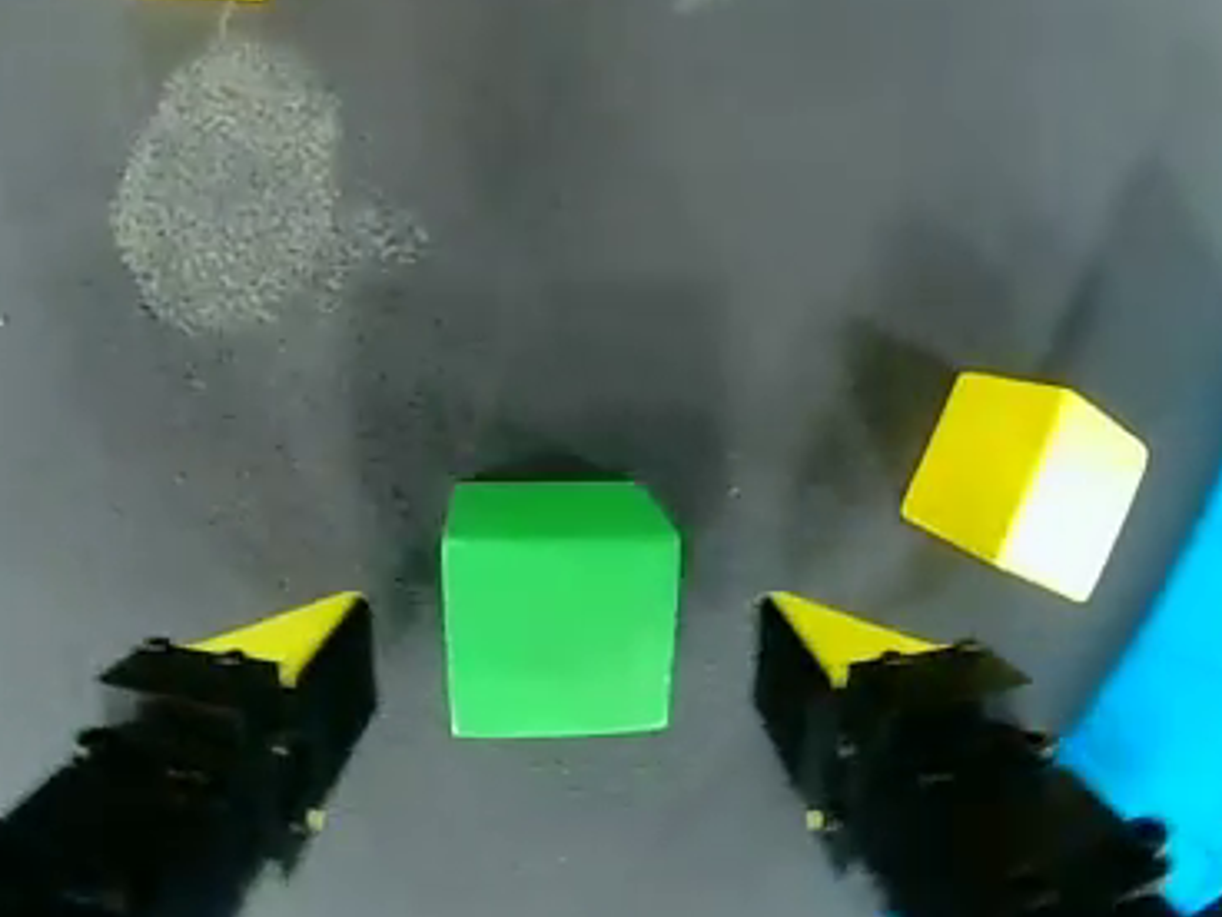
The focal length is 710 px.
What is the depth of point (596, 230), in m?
0.107
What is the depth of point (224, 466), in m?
0.104
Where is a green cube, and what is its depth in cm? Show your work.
Location: (559, 609)
Endpoints: (443, 609), (679, 609)
Size in the image = 679 − 443 = 236 px
Real size ≈ 2.8 cm
Depth = focal length × real size / size in the image = 710 × 2.8 / 236 = 8.4 cm
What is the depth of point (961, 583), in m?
0.119
